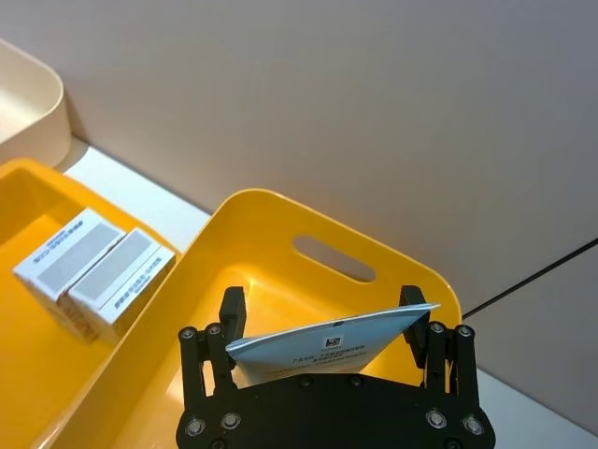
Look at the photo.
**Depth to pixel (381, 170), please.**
From the lens, pixel (381, 170) is about 26.9cm away.

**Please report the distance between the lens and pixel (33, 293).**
Relative to the camera, pixel (33, 293) sits at a depth of 24.4cm.

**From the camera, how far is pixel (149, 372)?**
Pixel (149, 372) sits 27.9cm from the camera.

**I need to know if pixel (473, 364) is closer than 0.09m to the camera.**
no

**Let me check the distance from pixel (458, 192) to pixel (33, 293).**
Pixel (458, 192) and pixel (33, 293) are 29.7cm apart.

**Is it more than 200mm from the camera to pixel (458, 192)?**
yes

